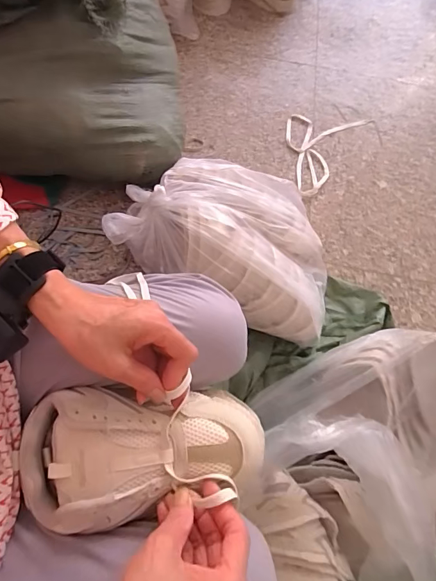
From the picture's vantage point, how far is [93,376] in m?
0.381

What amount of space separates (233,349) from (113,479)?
16.8cm

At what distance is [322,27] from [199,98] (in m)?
0.497

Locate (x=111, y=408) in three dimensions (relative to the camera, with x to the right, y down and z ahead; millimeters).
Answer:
(-101, 106, 362)

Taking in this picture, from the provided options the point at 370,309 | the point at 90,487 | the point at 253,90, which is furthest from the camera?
the point at 253,90

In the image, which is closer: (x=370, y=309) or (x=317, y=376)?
(x=317, y=376)

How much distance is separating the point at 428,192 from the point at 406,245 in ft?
0.570

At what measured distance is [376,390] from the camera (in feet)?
2.244

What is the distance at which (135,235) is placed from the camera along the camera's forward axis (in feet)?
2.510

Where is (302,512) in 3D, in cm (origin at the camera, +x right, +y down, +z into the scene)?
(10.8, 30.0, 60.8)

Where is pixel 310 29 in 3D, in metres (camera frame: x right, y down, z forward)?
(0.279, -0.809, 1.139)

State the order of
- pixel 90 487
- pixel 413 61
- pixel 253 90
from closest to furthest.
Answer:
pixel 90 487 → pixel 253 90 → pixel 413 61

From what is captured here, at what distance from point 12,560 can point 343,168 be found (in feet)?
3.288

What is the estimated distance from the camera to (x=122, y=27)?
631mm

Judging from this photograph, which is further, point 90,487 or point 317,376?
point 317,376

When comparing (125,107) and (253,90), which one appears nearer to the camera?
(125,107)

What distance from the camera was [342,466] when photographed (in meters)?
0.741

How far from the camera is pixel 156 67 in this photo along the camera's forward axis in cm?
73.4

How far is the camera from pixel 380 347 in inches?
28.90

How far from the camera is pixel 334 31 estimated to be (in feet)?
3.805

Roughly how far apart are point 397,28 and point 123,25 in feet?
3.242

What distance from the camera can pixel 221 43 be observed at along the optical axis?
1.061 metres

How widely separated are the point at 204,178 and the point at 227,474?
1.769 feet
